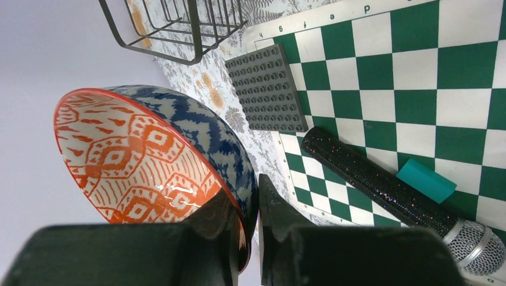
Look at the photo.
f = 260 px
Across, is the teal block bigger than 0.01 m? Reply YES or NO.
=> YES
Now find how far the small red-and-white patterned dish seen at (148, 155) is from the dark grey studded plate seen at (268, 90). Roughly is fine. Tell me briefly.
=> Approximately 0.25 m.
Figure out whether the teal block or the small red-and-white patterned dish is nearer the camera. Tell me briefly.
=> The small red-and-white patterned dish.
